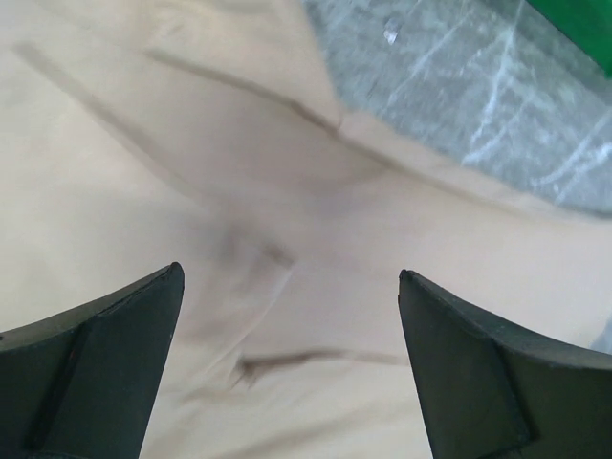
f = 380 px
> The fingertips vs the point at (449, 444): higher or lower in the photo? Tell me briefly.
In the photo, the fingertips appear higher than the point at (449, 444).
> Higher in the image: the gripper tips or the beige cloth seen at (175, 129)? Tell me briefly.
The beige cloth seen at (175, 129) is higher in the image.
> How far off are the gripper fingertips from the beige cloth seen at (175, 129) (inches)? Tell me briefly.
4.1 inches away.
